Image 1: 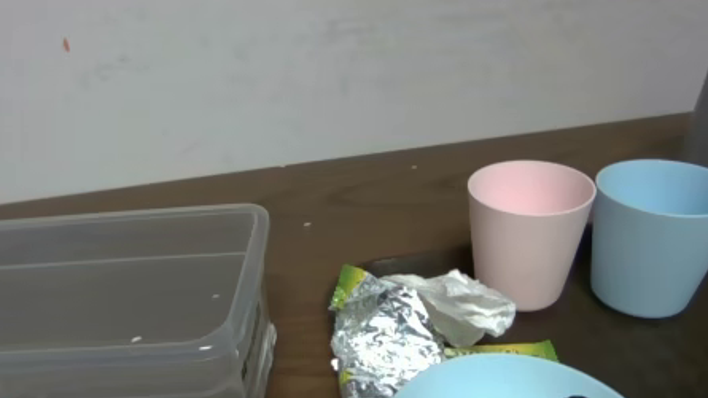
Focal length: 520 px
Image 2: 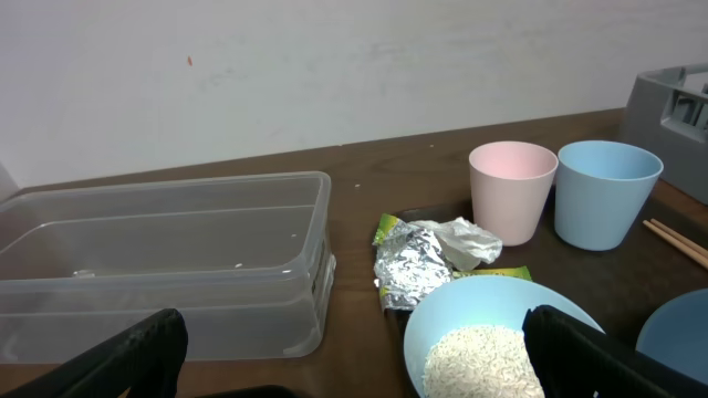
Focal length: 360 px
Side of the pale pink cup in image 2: right.
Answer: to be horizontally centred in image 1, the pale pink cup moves left.
